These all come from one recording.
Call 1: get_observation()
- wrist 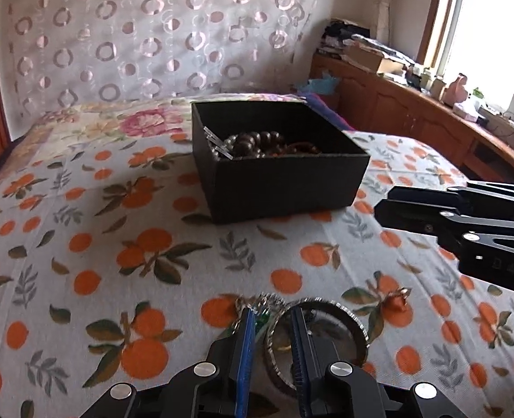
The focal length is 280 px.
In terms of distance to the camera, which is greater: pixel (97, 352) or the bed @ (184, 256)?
The bed @ (184, 256).
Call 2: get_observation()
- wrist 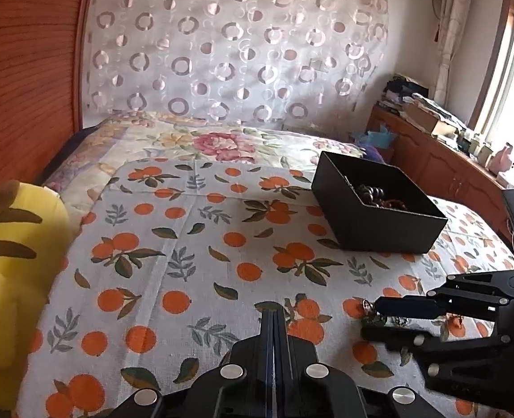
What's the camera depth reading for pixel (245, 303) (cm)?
19.6 centimetres.
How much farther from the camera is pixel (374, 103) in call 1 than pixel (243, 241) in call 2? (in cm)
131.9 centimetres.
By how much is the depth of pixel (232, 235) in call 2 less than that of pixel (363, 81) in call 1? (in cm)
135.5 centimetres.
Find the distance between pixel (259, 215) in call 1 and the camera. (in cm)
21.4 centimetres.
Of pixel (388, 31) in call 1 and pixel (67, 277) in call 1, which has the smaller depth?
Pixel (67, 277) in call 1.
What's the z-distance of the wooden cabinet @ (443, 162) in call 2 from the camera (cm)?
143.9 centimetres.
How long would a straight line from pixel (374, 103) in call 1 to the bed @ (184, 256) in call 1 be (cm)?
176.0 centimetres.
